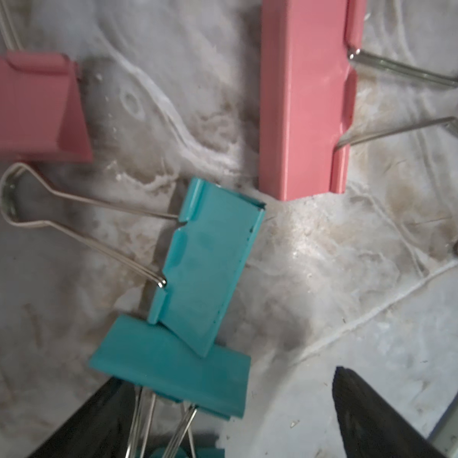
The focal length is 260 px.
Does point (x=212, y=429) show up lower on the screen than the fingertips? yes
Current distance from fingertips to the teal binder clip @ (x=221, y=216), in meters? roughly 0.059 m
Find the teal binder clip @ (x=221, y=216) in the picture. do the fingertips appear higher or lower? lower
